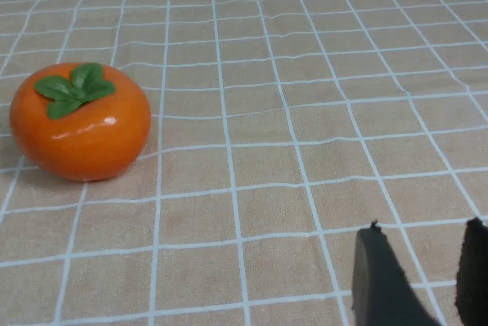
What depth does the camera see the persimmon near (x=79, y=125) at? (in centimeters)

I'd say 27.9 cm.

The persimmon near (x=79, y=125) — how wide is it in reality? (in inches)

3.4 in or so.

